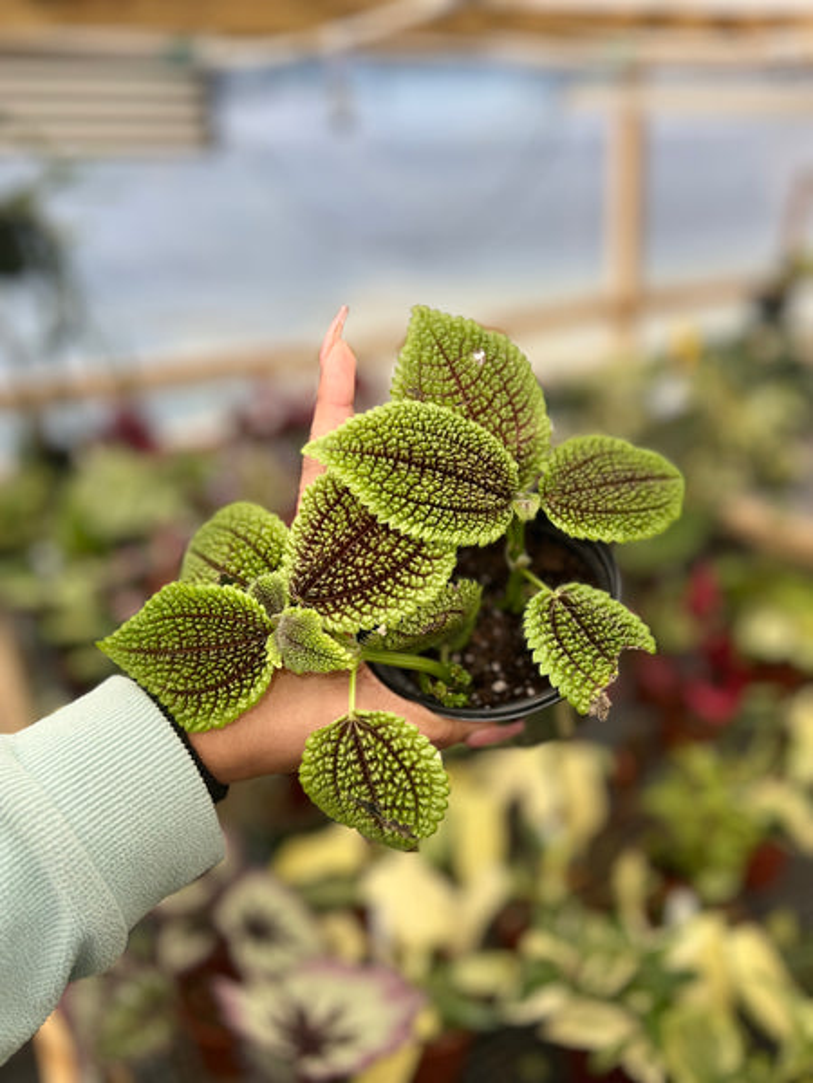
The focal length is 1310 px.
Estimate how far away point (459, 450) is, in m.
0.474
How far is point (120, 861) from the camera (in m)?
0.487
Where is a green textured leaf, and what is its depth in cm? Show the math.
Location: (425, 472)
Opposite edges: (327, 434), (510, 506)
Apparent size = √((510 - 327)² + (506 - 434)²) = 197 px
Actual size ≈ 7.0 cm
Depth = focal length · actual size / apparent size = 1310 · 7.0 / 197 = 46.5 cm
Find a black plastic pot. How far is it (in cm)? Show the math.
Location: (546, 697)
Opposite edges: (438, 713), (609, 547)
Apparent size = √((609 - 438)² + (713 - 547)²) = 238 px
Actual size ≈ 9.5 cm
Depth = focal length · actual size / apparent size = 1310 · 9.5 / 238 = 52.3 cm
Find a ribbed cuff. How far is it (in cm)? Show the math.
Location: (125, 793)
Opposite edges: (73, 703), (181, 887)
Apparent size = √((181 - 73)² + (887 - 703)²) = 213 px
Actual size ≈ 8.0 cm
Depth = focal length · actual size / apparent size = 1310 · 8.0 / 213 = 49.2 cm
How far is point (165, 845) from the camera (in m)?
0.495
